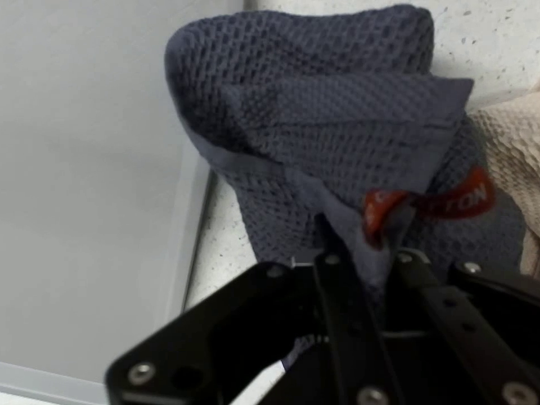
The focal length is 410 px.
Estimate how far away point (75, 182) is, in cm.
27.2
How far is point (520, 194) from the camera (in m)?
0.221
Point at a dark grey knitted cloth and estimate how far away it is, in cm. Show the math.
Location: (323, 118)
Opposite edges: (236, 191), (464, 106)
Span in pixels = √((464 − 236)² + (191 − 106)²) = 243 px
Physical span ≈ 8.8 cm
Distance from the camera = focal length × physical span ÷ span in pixels = 410 × 8.8 ÷ 243 = 14.8 cm
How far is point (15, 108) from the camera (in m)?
0.249
